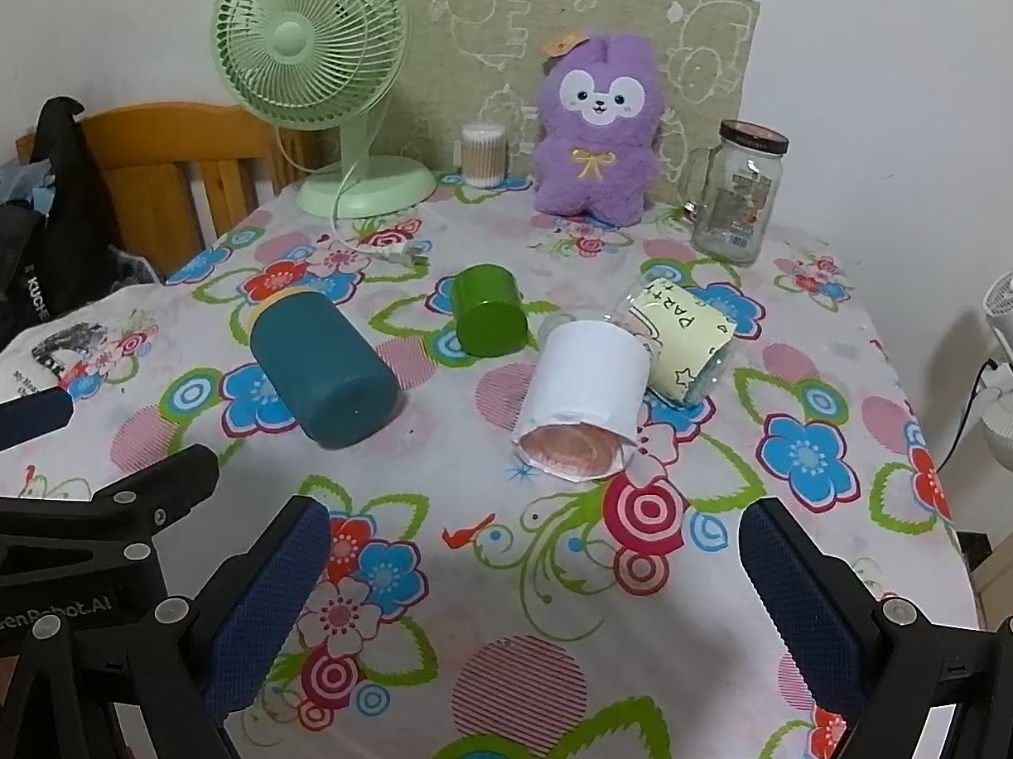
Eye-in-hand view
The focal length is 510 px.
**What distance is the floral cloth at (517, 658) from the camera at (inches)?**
8.0in

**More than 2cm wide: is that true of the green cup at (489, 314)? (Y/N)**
Y

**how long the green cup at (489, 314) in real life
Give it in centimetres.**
6.6cm

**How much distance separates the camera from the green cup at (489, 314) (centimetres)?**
34.0cm

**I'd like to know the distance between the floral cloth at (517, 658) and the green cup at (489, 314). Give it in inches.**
8.5in

